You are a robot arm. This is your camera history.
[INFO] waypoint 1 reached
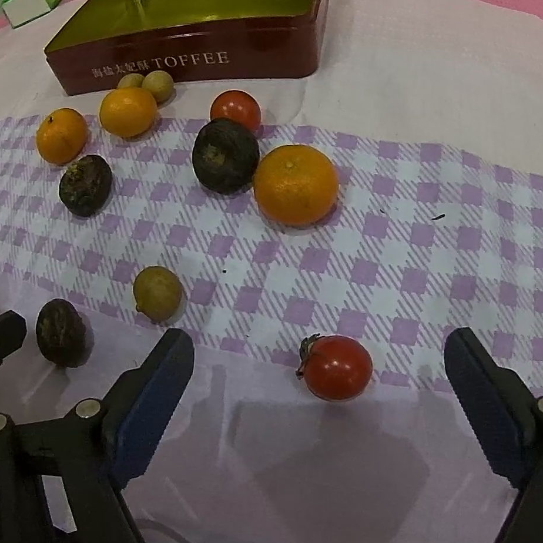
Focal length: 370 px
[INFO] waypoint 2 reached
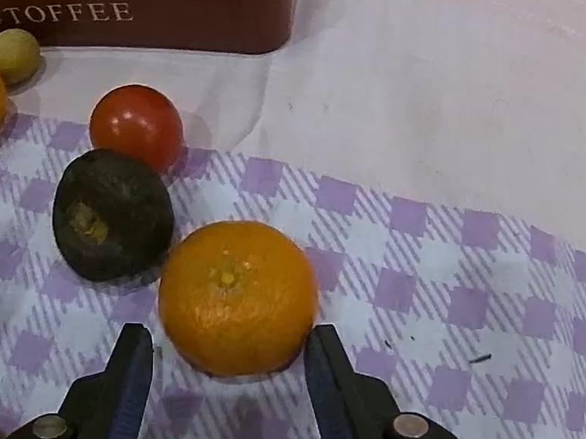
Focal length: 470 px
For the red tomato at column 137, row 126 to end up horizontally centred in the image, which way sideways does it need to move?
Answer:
Right
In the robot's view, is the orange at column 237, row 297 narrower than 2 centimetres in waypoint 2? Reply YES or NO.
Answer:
NO
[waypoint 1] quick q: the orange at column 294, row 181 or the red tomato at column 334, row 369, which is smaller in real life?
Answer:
The red tomato
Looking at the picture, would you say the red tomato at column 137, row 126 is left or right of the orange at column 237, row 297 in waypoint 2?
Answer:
Left
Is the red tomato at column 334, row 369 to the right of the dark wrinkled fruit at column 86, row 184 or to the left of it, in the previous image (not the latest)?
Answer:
Right
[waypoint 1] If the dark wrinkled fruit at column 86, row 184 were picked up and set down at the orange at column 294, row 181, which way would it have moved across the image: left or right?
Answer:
Right
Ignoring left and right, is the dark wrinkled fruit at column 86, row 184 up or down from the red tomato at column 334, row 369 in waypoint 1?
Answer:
Up
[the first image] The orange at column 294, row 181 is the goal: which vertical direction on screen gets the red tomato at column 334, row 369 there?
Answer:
Up
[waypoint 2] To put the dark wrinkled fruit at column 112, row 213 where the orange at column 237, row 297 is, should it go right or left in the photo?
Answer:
Right
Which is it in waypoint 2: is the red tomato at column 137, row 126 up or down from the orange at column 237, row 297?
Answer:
Up
